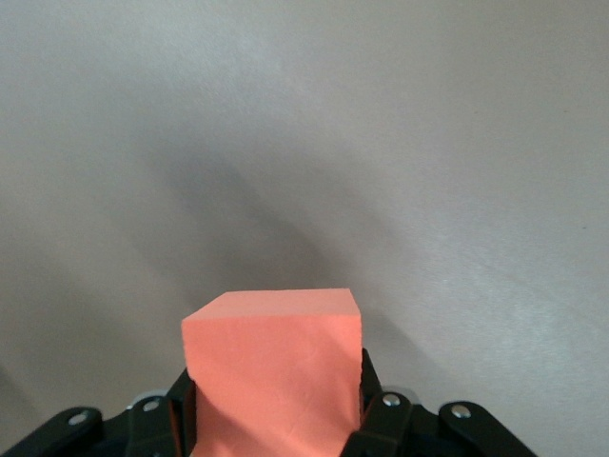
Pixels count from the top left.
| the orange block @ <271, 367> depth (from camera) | 121 mm |
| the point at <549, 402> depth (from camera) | 207 mm |
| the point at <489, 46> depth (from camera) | 211 mm |
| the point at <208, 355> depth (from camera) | 122 mm |
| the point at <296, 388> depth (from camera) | 121 mm |
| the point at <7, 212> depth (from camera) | 265 mm |
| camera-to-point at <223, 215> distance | 238 mm |
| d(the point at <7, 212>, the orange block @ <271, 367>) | 258 mm |
